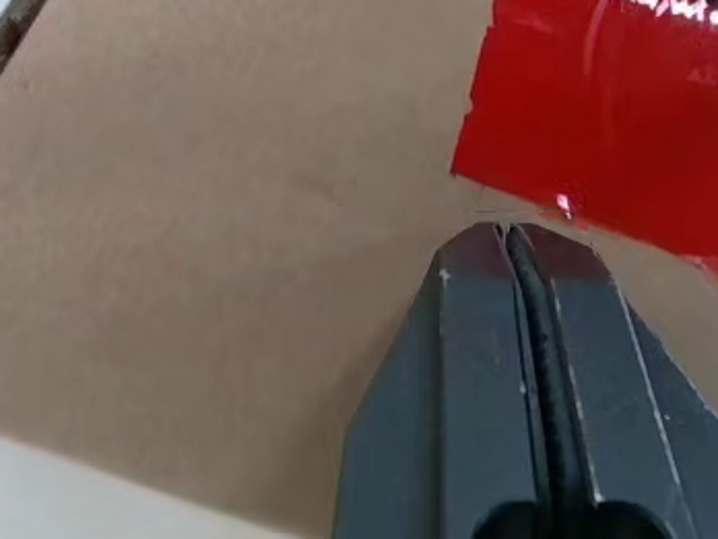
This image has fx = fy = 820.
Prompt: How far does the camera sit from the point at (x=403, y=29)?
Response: Approx. 11.3cm

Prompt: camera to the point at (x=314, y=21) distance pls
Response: Approx. 11.1cm

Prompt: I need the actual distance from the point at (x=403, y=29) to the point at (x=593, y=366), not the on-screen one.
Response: Approx. 6.4cm

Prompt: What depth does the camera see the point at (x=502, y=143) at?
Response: Approx. 11.0cm

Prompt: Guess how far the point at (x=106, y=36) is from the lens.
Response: Approx. 10.8cm

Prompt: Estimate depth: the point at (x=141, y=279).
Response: Approx. 9.8cm

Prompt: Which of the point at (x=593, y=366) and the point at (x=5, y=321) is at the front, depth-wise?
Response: The point at (x=593, y=366)

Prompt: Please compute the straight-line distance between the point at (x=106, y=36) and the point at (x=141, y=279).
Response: Approx. 3.4cm

